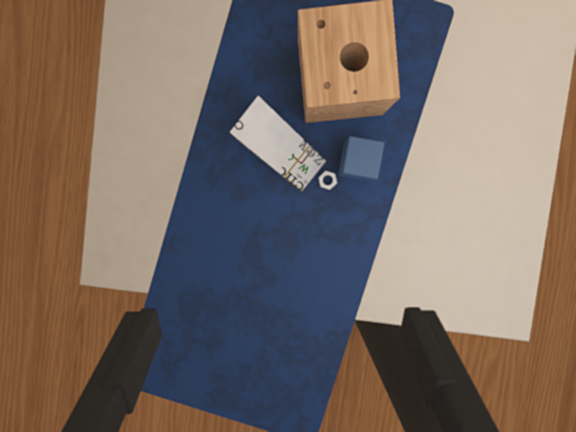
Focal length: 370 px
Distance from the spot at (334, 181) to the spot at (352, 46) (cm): 14.4 cm
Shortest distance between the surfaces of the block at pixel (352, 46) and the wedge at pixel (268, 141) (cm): 2.0 cm
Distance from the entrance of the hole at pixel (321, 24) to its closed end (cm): 1.1 cm
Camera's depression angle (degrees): 87°
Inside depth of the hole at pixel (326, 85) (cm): 0.5 cm
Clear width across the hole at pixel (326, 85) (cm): 0.7 cm
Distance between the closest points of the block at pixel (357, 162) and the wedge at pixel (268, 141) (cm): 1.7 cm
